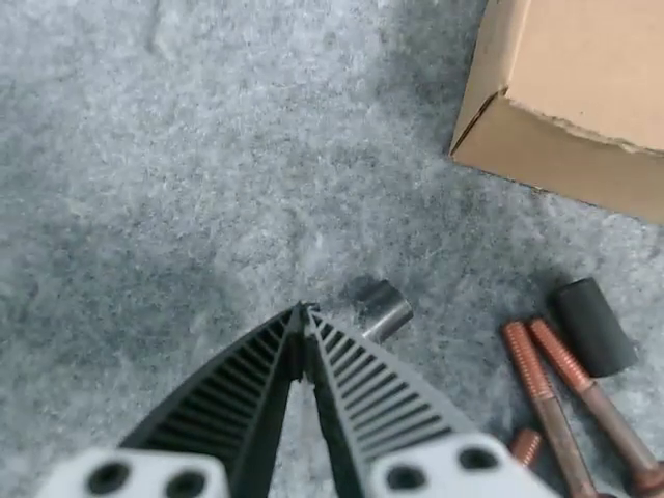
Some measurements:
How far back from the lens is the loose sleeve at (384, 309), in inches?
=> 6.3 inches
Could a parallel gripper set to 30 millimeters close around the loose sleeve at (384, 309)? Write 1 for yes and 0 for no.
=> 1
